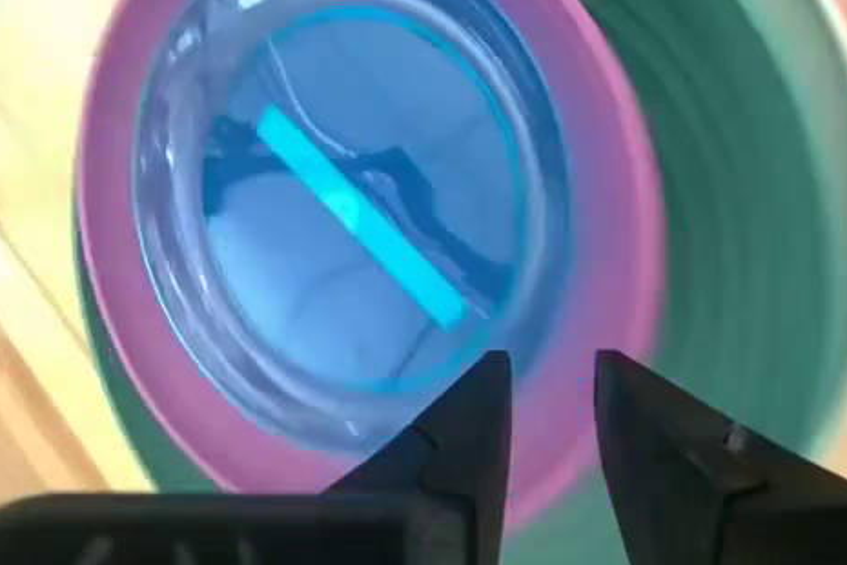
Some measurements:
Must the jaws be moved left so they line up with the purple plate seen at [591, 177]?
Nope.
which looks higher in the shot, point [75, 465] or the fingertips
The fingertips.
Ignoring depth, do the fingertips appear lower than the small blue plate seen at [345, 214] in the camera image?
Yep.
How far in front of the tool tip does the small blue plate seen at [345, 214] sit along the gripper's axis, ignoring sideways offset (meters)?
0.095 m.
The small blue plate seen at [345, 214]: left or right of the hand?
Left.
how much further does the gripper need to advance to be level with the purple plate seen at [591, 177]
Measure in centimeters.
6.0 cm.
